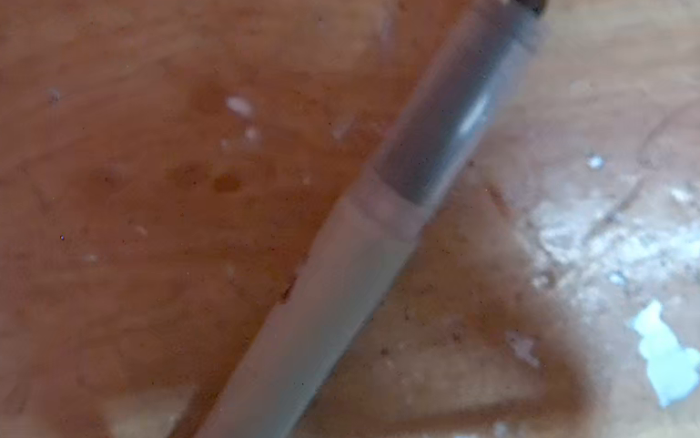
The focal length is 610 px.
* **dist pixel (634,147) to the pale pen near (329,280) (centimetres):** 4.8
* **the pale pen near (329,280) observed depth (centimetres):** 8.7
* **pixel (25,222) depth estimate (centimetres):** 8.5
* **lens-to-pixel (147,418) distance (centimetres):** 9.9
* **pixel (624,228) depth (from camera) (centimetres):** 9.3
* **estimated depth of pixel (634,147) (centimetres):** 8.8
